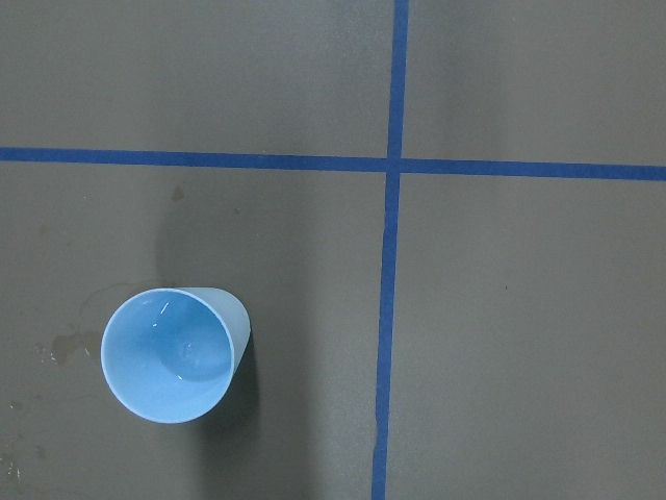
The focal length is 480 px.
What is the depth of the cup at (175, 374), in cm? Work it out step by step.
Actual size ~ 8.8 cm
Edge pixels: (175, 289), (175, 422)
Apparent size = 422 - 289 = 133 px
Depth = focal length * actual size / apparent size = 480 * 8.8 / 133 = 31.8 cm
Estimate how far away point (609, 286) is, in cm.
33.5
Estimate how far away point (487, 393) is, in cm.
34.3
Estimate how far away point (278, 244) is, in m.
0.35
